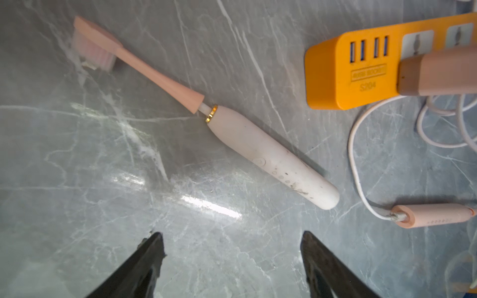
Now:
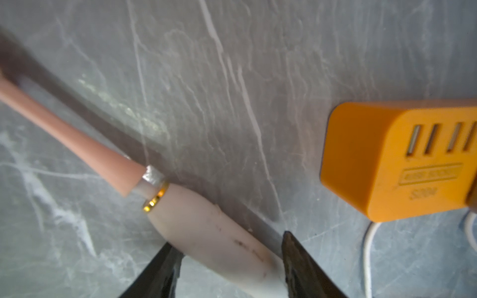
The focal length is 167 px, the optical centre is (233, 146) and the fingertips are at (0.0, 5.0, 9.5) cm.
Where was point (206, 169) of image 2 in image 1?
[232, 105]
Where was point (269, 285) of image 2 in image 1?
[293, 159]
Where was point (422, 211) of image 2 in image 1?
[371, 99]
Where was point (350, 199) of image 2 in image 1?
[325, 102]
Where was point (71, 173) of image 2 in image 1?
[149, 118]
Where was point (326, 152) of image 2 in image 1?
[307, 81]
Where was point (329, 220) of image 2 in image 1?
[320, 134]
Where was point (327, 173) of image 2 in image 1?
[309, 95]
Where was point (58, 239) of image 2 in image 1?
[143, 170]
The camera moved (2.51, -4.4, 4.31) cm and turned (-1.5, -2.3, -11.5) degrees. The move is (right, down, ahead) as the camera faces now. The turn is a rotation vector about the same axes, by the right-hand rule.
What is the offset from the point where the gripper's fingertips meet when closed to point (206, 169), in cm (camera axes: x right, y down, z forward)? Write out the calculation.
Same point in image 1: (232, 105)
Lens distortion: small
Corrected for the turn = (232, 105) rotated by (1.5, 2.3, 11.5) degrees = (247, 102)
Shift in y = 102 - 169 = -67 px
Pixels from centre = 102 - 146 = -44 px
Depth = (focal length · move down - pixels from centre · move ahead) / shift = (167 · (-4.4) - (-44) · 4.31) / (-67) = (-734.8 - (-189.64)) / (-67) = -545.16 / (-67) = 8.1 cm
Right of the camera = (x - centre x) · depth / focal length = (206 - 233) · 8.1 / 167 = -1.3 cm
Down from the camera = (y - centre y) · depth / focal length = (169 - 146) · 8.1 / 167 = 1.1 cm
Offset = (right, down, depth) - fingertips = (-1.3, 1.1, 8.1) - (0.0, 5.0, 9.5) = (-1.3, -3.9, -1.4) cm
Between the fingers? no
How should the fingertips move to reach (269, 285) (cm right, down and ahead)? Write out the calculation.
Same point in image 1: (293, 159)
Lens distortion: small
Corrected for the turn = (293, 159) rotated by (1.5, 2.3, 11.5) degrees = (297, 167)
Shift in y = 167 - 285 = -118 px
Pixels from centre = 167 - 146 = 21 px
Depth = (focal length · move down - pixels from centre · move ahead) / shift = (167 · (-4.4) - 21 · 4.31) / (-118) = (-734.8 - 90.51) / (-118) = -825.31 / (-118) = 7.0 cm
Right of the camera ≈ 1.5 cm
Down from the camera ≈ 5.5 cm
Offset = (right, down, depth) - fingertips = (1.5, 5.5, 7.0) - (0.0, 5.0, 9.5) = (1.5, 0.5, -2.5) cm
Between the fingers? yes
